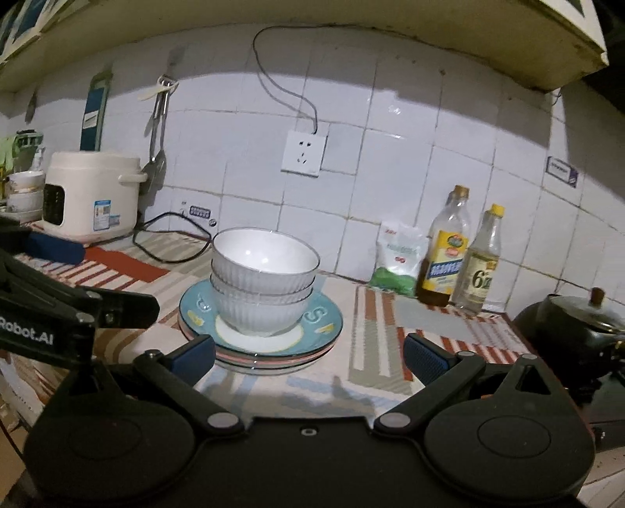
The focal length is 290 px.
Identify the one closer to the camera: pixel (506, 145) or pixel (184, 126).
pixel (506, 145)
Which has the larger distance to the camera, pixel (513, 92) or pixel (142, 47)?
pixel (142, 47)
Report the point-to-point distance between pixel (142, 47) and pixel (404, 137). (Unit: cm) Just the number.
80.3
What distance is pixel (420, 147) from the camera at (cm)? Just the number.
55.9
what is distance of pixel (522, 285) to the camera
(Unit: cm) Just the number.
59.3
